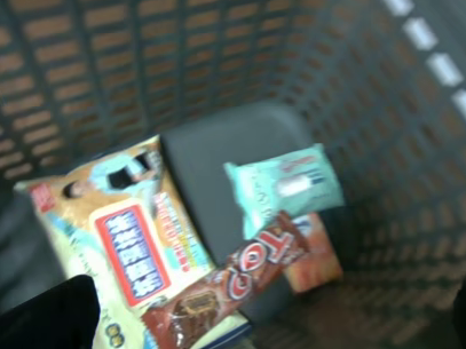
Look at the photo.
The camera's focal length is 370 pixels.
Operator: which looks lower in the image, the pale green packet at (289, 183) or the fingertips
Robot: The fingertips.
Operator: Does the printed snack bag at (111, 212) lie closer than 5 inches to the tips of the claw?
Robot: No.
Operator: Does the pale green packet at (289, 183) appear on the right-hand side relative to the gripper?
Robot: Yes.
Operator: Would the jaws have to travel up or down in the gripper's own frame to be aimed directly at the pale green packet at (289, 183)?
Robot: Down.
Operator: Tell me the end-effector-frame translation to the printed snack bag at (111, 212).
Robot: Left 5.8 inches; down 4.5 inches; forward 8.5 inches.
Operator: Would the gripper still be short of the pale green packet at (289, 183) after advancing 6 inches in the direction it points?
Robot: Yes.
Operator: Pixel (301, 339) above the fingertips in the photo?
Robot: No.
